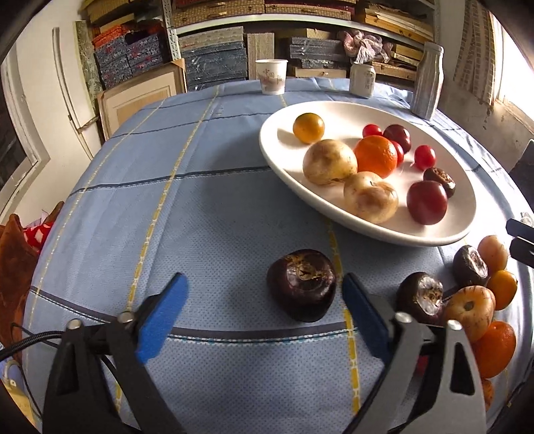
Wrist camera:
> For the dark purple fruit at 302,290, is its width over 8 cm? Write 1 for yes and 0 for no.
0
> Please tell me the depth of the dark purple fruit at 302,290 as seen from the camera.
101 mm.
